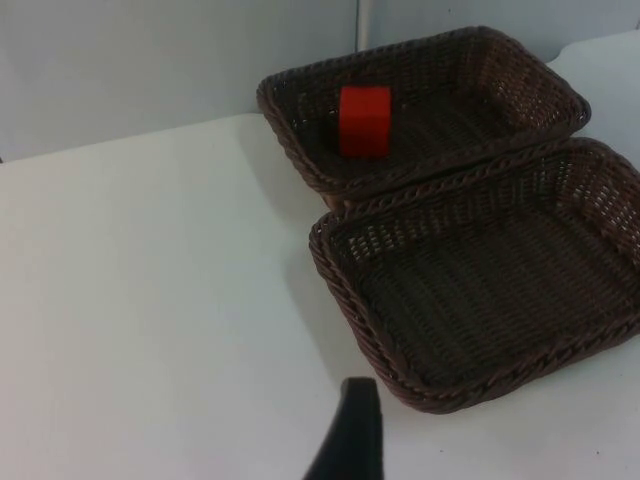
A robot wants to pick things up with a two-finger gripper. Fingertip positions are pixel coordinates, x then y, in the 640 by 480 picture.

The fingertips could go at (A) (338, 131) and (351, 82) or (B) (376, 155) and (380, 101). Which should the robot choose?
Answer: B

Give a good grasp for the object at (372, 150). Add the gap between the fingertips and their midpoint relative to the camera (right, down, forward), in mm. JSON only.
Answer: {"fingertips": [[328, 125], [398, 127]], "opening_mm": 70, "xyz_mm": [40, -126, 619]}

